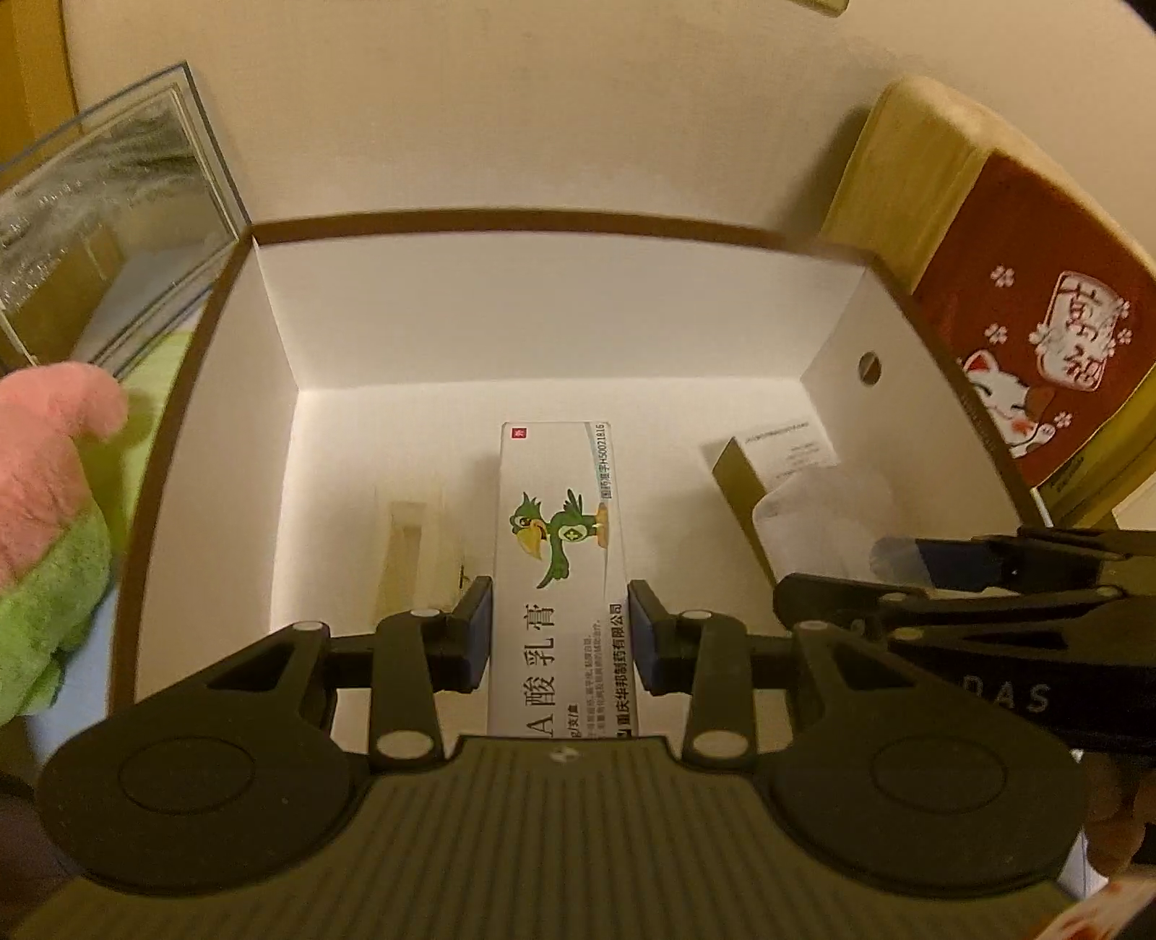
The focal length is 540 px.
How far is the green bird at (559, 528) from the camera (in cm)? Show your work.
Physical size ≈ 2.8 cm
Edges: (520, 546), (606, 508)
Size in the image = √((606 - 520)² + (546 - 508)²) = 94 px
Distance = focal length × physical size / size in the image = 540 × 2.8 / 94 = 16.1 cm
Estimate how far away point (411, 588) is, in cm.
21.5
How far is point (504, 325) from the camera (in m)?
0.28
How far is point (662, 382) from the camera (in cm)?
33.4
